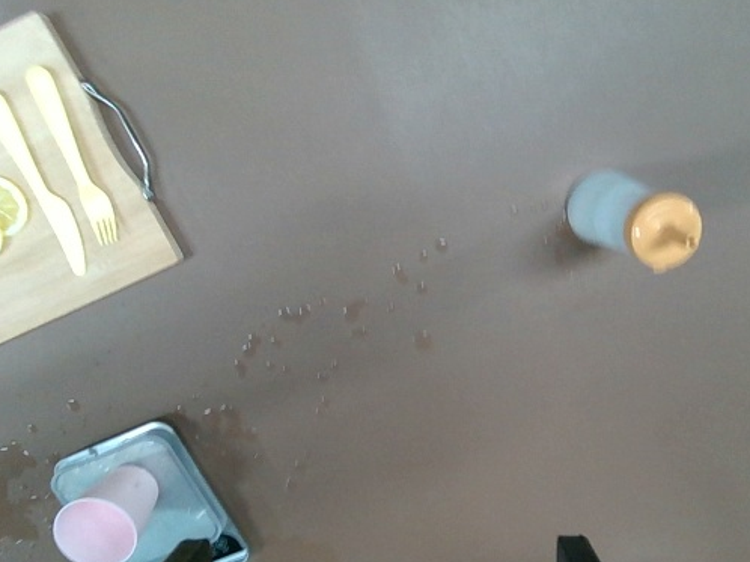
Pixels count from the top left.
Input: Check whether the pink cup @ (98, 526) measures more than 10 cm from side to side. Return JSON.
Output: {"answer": false}
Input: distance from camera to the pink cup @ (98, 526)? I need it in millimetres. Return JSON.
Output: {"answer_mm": 535}
